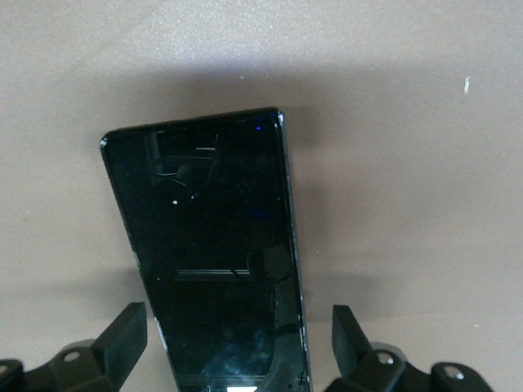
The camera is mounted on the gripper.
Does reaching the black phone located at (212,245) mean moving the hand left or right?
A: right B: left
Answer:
B
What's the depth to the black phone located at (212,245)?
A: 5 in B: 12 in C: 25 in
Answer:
A
